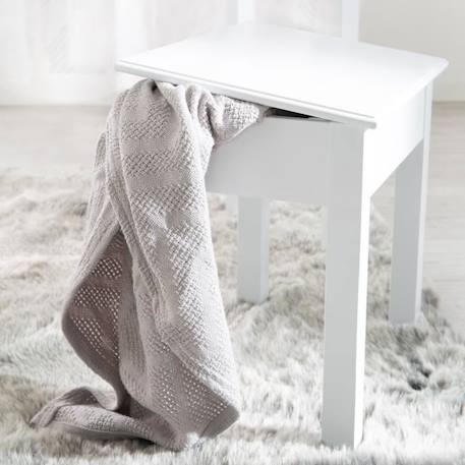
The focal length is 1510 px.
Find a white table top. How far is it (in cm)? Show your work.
Pixel: (293, 71)
Edges: (119, 62), (430, 80)
Apparent span = √((430 − 119)² + (80 − 62)²) = 312 px
Actual span ≈ 33.1 cm
Depth = focal length × actual span / apparent span = 1510 × 33.1 / 312 = 160.2 cm
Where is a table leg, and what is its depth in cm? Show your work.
Pixel: (346, 292)
Edges: (340, 445), (349, 127)
Apparent span = √((349 − 340)² + (445 − 127)²) = 318 px
Actual span ≈ 31.4 cm
Depth = focal length × actual span / apparent span = 1510 × 31.4 / 318 = 149.1 cm
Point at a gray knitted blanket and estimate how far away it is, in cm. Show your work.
Pixel: (154, 276)
Edges: (141, 434), (166, 83)
Apparent span = √((166 − 141)² + (434 − 83)²) = 352 px
Actual span ≈ 34.4 cm
Depth = focal length × actual span / apparent span = 1510 × 34.4 / 352 = 147.6 cm
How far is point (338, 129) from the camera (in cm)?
145.8
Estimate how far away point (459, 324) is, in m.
1.849
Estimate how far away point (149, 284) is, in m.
1.473
